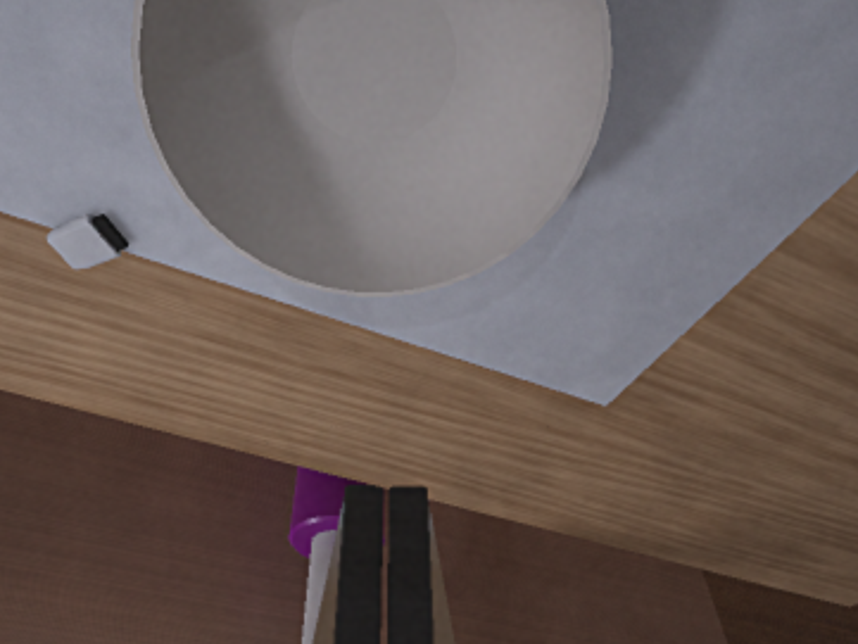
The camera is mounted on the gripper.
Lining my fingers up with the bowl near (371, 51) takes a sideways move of 0.4 inches left.
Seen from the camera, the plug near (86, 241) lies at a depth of 14.0 inches.
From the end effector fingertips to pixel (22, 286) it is 14.6 inches.
